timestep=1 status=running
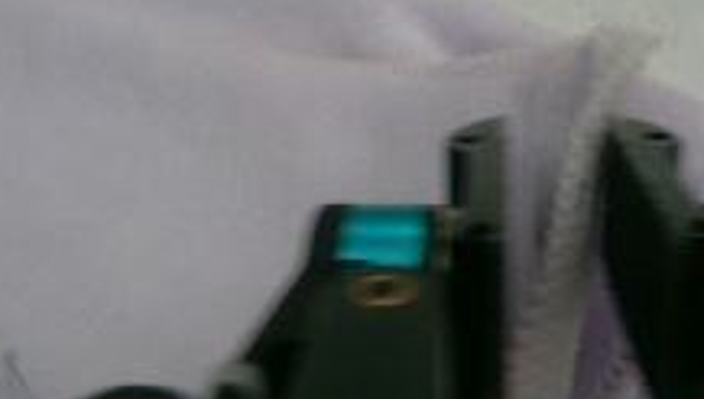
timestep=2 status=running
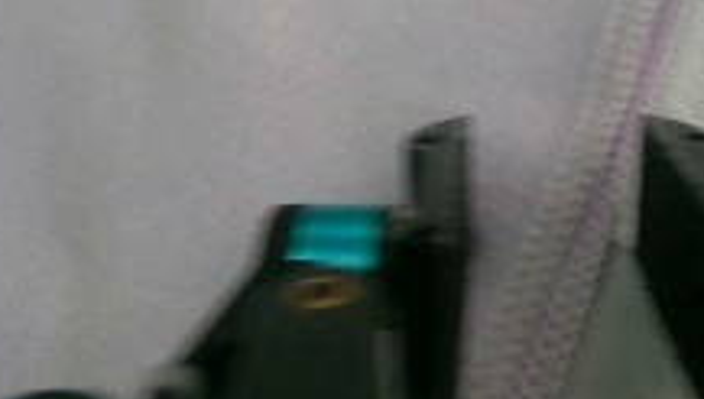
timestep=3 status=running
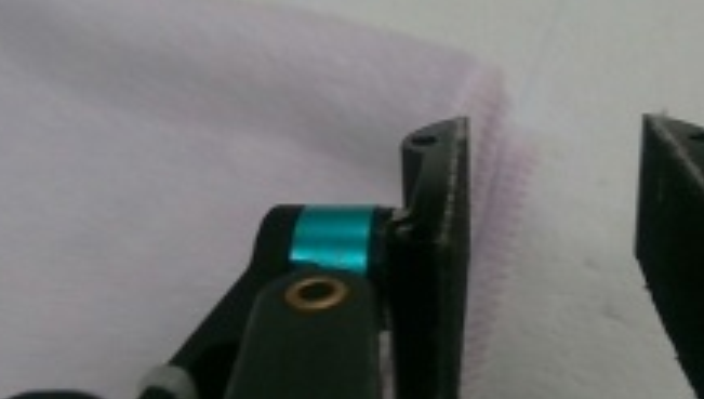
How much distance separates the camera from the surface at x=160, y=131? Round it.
18 centimetres
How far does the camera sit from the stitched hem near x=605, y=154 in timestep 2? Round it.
10 centimetres
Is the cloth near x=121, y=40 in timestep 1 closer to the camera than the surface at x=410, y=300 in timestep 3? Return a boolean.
false
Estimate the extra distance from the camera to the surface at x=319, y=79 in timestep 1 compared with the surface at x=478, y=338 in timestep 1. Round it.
8 centimetres
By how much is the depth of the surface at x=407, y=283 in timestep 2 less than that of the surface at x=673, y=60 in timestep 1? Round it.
7 centimetres
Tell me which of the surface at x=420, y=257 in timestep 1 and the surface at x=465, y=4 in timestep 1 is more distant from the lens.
the surface at x=465, y=4 in timestep 1
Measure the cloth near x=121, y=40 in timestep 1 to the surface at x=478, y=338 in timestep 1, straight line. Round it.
14 centimetres
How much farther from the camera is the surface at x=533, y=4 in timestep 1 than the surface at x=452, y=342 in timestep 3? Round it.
8 centimetres
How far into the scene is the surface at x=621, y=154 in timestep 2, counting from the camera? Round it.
10 centimetres
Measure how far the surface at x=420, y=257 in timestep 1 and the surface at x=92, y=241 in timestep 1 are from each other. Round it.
10 centimetres
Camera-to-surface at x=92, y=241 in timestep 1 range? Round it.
16 centimetres
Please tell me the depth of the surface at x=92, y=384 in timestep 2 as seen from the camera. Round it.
12 centimetres
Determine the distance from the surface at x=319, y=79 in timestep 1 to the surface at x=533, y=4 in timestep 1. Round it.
6 centimetres
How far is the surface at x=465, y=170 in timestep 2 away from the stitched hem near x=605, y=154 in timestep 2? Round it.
2 centimetres
